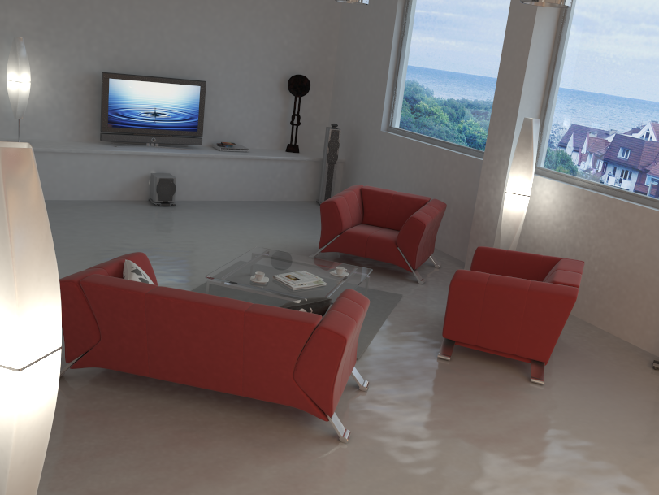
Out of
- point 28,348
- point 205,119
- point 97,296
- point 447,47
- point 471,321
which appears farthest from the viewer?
point 205,119

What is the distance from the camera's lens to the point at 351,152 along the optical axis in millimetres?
10545

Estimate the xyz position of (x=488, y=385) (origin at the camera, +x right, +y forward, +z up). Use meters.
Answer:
(1.15, 5.19, -1.00)

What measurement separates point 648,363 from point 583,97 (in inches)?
103

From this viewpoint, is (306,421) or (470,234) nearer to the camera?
(306,421)

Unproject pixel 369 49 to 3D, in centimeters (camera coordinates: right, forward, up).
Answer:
(55, 1004, 275)

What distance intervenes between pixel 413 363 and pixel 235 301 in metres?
1.80

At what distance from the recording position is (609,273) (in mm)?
6558

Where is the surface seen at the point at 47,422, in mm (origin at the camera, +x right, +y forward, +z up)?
(-1026, 2629, -636)

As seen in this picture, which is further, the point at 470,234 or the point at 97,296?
the point at 470,234

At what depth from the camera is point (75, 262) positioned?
6.77m

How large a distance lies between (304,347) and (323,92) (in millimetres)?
7473

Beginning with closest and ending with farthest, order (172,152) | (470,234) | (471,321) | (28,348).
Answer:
(28,348)
(471,321)
(470,234)
(172,152)

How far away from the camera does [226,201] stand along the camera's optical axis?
9.97 metres

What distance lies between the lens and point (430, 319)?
6.37m

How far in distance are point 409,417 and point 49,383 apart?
2.59 metres

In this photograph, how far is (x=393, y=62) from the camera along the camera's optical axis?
31.6 ft

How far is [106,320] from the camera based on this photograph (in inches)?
168

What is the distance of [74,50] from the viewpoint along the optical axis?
9148 millimetres

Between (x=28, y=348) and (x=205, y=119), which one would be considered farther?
(x=205, y=119)

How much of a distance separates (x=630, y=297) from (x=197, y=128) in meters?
6.09

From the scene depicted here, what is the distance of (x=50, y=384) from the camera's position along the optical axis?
259 centimetres

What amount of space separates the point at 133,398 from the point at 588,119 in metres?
4.92
